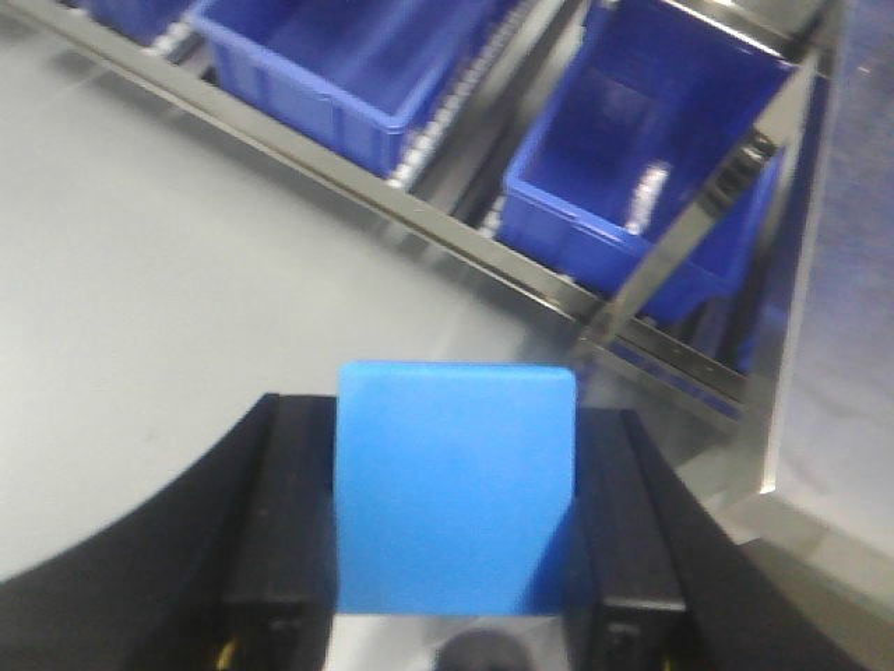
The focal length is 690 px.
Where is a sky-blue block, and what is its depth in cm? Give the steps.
Pixel: (454, 453)
Edge pixels: (451, 614), (456, 366)
Size in pixels = sqrt((456 - 451)^2 + (614 - 366)^2) = 248 px
Physical size: about 3.8 cm
Distance from the camera = focal length * physical size / size in pixels = 690 * 3.8 / 248 = 10.6 cm
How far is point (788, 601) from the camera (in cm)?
7.7
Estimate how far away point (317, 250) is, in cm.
119.0
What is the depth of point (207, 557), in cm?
7.5
